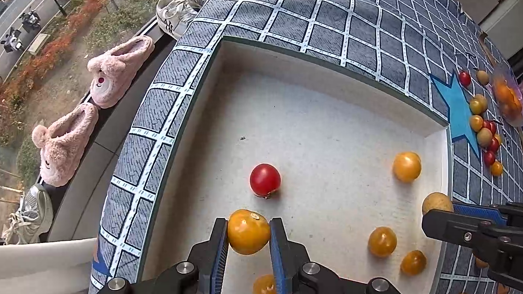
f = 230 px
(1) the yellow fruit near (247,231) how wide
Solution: 2.2 centimeters
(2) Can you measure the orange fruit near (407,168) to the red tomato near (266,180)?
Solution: 11.4 centimeters
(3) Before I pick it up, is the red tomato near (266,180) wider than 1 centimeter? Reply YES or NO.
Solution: YES
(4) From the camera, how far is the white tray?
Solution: 17.1 centimeters
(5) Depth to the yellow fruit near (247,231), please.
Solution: 11.0 centimeters
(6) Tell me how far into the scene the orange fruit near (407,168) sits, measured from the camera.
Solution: 14.8 centimeters
